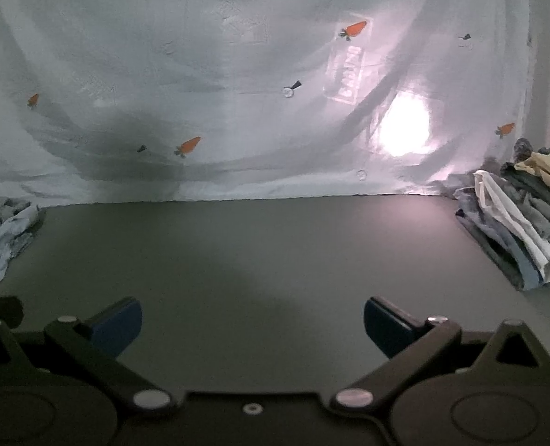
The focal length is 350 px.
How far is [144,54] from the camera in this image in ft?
2.256

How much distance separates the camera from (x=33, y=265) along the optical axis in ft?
1.970

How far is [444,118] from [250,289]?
0.625 metres

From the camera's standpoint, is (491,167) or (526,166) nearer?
(526,166)

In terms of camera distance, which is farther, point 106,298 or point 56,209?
point 56,209

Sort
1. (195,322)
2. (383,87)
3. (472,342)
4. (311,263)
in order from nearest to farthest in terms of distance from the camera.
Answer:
(472,342) → (195,322) → (311,263) → (383,87)

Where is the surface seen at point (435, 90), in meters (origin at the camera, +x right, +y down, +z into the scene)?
(0.391, -0.313, 0.732)

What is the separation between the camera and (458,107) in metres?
0.747

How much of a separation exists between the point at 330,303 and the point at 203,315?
0.193 meters

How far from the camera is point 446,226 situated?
70.8 cm

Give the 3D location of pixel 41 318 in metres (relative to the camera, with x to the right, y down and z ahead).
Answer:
(-0.391, 0.166, 0.476)

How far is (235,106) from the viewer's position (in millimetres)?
754

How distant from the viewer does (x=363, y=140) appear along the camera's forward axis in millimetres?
798

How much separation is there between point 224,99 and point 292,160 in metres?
0.217

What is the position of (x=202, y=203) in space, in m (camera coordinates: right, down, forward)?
(-0.176, -0.046, 0.829)

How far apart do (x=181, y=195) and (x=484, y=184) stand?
701mm

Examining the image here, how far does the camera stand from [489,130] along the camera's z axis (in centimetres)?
74.8

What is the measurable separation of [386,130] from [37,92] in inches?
35.32

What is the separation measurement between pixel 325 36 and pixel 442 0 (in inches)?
12.26

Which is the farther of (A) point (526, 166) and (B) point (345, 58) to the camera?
(B) point (345, 58)

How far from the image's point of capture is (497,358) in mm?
67

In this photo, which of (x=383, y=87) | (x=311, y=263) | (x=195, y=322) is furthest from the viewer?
(x=383, y=87)

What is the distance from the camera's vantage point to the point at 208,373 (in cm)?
41.0
